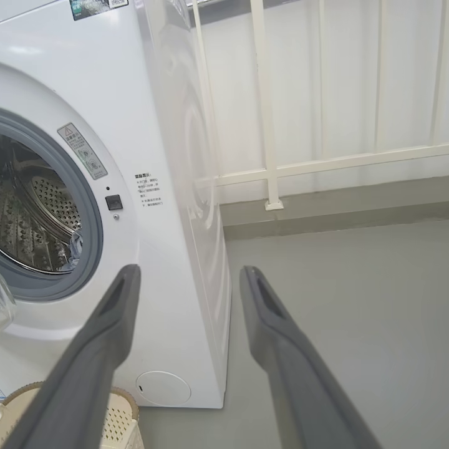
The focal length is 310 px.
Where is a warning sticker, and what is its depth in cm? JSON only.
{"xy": [69, 133], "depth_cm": 39.6}
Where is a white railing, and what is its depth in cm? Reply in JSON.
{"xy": [438, 148], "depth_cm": 103.2}
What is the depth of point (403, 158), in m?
1.049
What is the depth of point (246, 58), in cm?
100.4
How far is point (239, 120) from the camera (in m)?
1.090
